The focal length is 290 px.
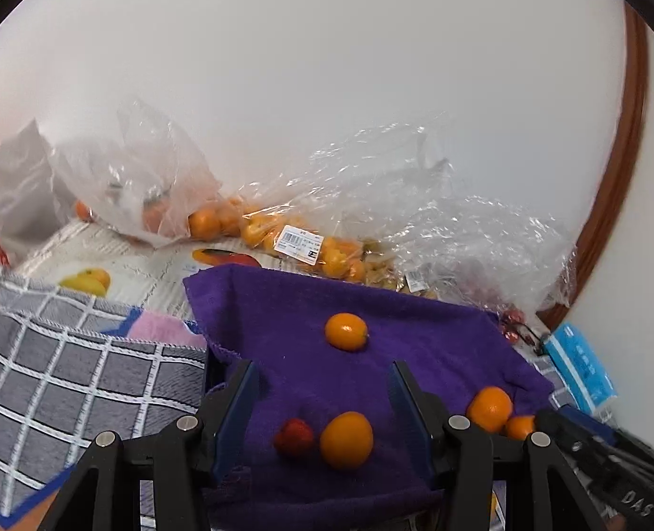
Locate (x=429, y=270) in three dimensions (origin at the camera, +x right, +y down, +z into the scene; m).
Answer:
(0.134, 0.005, 0.367)

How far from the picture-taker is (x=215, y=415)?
7.4cm

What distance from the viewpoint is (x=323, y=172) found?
35.7 cm

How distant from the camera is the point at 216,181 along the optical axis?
31.6cm

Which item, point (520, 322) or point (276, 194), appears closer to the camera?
point (276, 194)

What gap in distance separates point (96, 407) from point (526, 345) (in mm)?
535

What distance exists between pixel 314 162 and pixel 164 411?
0.311 metres

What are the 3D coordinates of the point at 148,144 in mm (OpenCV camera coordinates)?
(-154, -109, 204)

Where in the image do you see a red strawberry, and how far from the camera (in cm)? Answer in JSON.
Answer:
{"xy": [294, 438], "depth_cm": 14.2}

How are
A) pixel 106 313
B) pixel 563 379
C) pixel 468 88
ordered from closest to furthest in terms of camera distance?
pixel 106 313
pixel 563 379
pixel 468 88

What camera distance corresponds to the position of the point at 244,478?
0.094 m

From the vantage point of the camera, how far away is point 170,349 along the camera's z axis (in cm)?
18.7

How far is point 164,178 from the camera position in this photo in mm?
235

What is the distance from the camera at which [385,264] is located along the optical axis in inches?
14.64

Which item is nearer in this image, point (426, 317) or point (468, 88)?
point (426, 317)

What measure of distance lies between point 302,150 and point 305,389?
324 mm

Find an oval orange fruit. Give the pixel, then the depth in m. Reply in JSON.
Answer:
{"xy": [346, 440], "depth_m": 0.144}

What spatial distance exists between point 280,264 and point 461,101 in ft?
1.247

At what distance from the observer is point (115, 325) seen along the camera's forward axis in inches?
7.18
